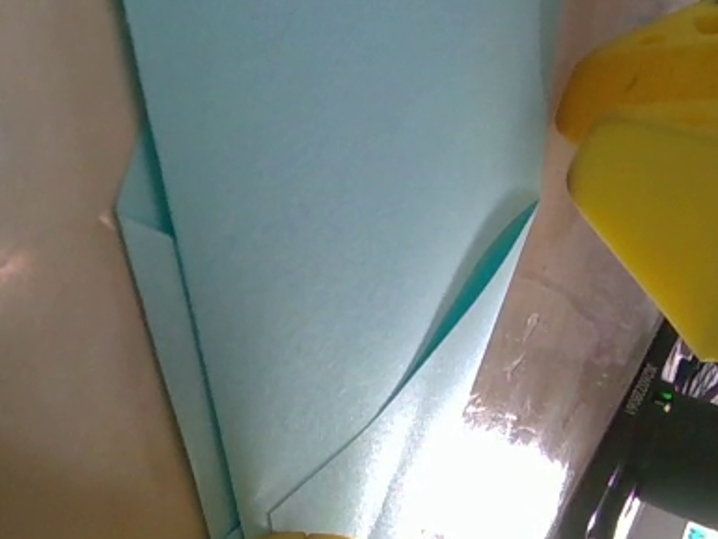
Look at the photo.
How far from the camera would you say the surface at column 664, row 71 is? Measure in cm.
about 13.6 cm
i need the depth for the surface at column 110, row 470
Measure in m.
about 0.064 m
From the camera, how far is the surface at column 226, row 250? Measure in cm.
about 7.0 cm
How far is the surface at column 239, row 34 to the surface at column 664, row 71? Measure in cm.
about 9.8 cm
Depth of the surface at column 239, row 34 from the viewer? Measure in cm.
about 6.4 cm
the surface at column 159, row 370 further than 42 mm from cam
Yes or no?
yes
